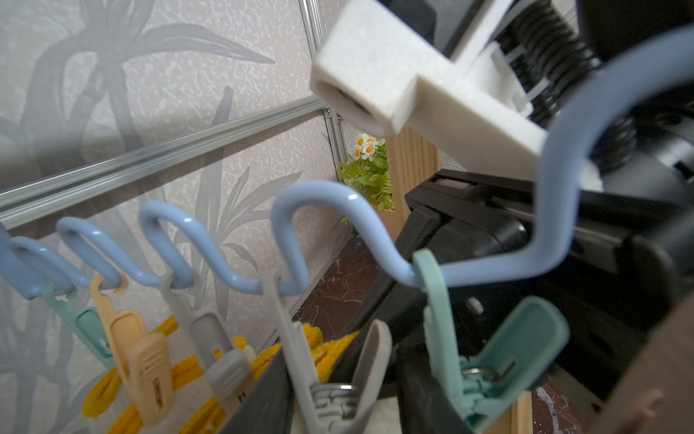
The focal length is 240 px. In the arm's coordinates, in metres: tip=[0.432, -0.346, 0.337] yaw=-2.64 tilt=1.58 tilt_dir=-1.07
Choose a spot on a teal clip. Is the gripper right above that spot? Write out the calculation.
Teal clip: at (483, 382)
Where the gripper would land: (346, 355)
Error right in the image ≈ 0.045 m
Error up in the image ≈ -0.016 m
Image right, in the arm's axes = (cos(yaw), sin(yaw)) = (cos(-2.64), sin(-2.64)) = (-0.877, -0.481)
Image up, in the arm's axes = (-sin(yaw), cos(yaw)) = (0.481, -0.877)
Move = error right * image right + error up * image up = 0.045 * (-0.877, -0.481) + (-0.016) * (0.481, -0.877) = (-0.047, -0.008) m
New position = tip + move = (0.432, -0.346) + (-0.047, -0.008) = (0.385, -0.354) m
Distance to move = sqrt((-0.047)^2 + (-0.008)^2) = 0.048 m
Lined up (within 0.02 m)? 0.048 >= 0.02, so no
